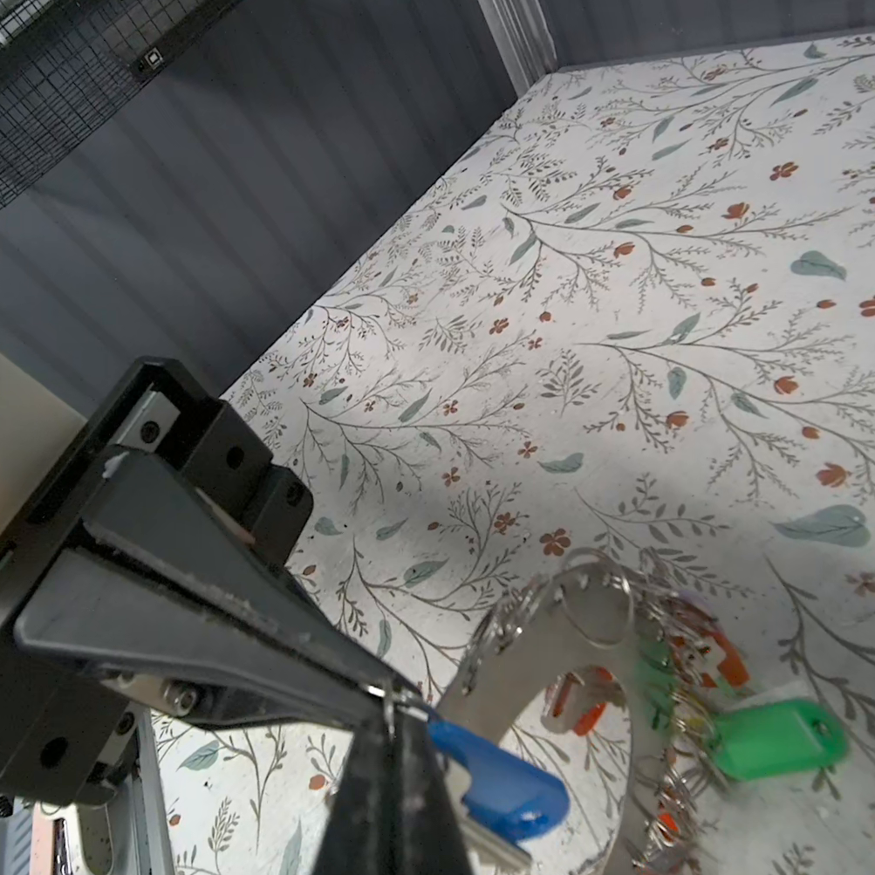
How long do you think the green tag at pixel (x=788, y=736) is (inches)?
around 1.8 in
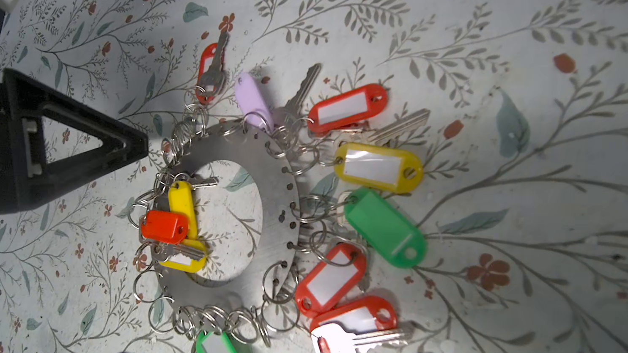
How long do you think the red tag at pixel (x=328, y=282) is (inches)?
around 1.9 in
